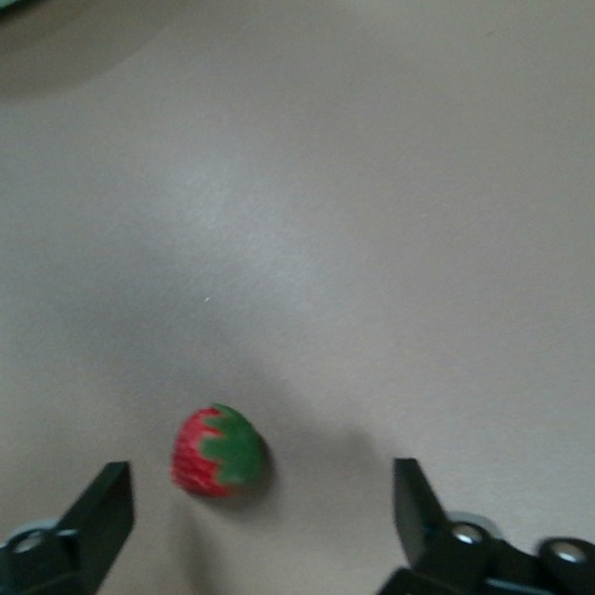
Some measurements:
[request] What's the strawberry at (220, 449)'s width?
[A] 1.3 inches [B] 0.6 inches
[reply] [A] 1.3 inches
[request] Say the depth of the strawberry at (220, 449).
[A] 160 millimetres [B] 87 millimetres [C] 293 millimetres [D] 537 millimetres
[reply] [A] 160 millimetres
